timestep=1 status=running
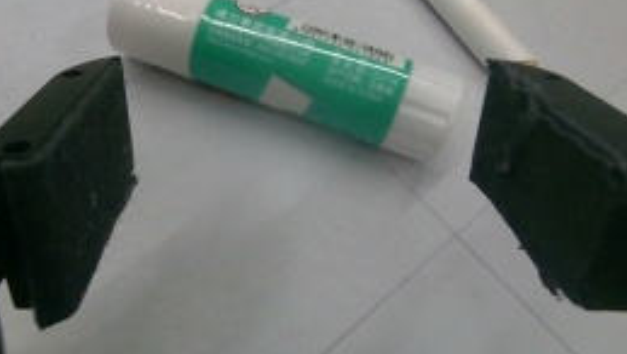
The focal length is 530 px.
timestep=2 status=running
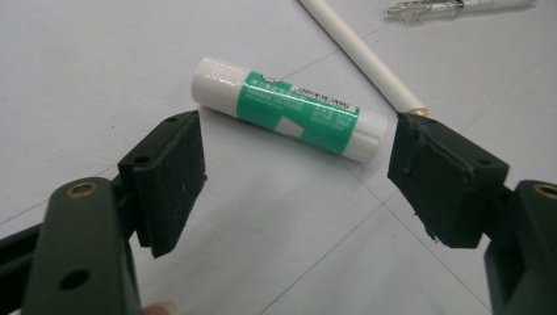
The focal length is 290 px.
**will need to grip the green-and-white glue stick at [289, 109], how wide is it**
Looks like 2.4 centimeters.

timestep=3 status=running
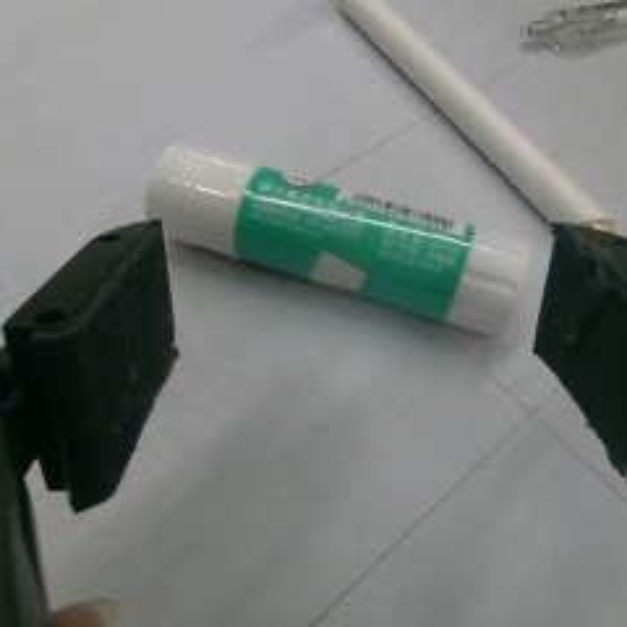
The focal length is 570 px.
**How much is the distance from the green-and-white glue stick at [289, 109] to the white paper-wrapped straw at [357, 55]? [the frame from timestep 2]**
Looks like 7.7 centimeters.

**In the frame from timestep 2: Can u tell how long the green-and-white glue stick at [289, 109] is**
I'd guess 9.5 centimeters.

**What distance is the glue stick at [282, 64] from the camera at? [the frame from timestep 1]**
Estimated at 13.7 centimeters.

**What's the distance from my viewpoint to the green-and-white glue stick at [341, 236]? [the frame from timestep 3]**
Its depth is about 13.7 centimeters.

